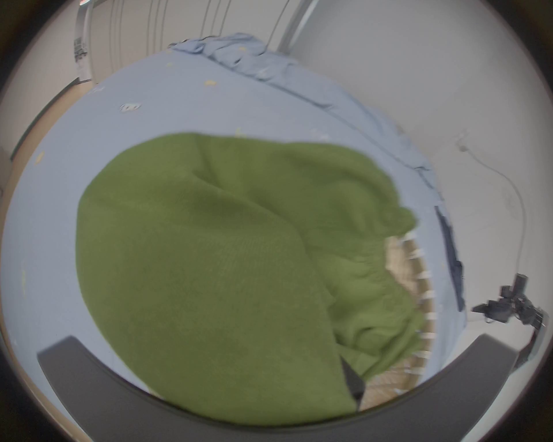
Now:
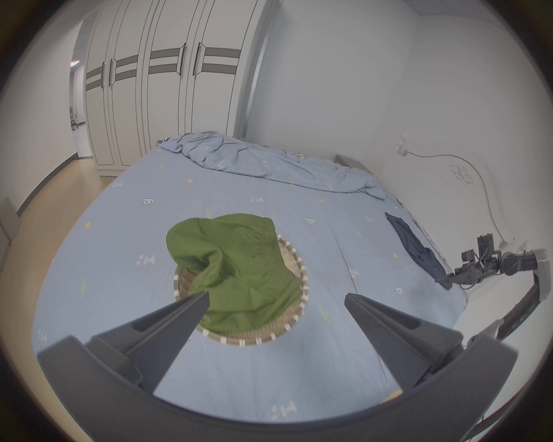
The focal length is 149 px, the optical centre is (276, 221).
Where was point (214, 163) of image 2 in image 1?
[252, 67]
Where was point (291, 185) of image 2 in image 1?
[357, 132]
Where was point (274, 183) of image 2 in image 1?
[337, 120]
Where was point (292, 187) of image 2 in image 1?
[358, 135]
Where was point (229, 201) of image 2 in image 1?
[278, 124]
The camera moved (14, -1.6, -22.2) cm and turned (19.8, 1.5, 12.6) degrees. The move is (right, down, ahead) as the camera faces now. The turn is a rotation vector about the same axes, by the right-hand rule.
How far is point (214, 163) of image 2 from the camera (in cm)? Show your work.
In image 1: (252, 67)
Lens distortion: too large to triangulate
Depth ≈ 67.5 cm
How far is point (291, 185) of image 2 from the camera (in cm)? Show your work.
In image 1: (357, 132)
Lens distortion: too large to triangulate
Depth ≈ 76.1 cm
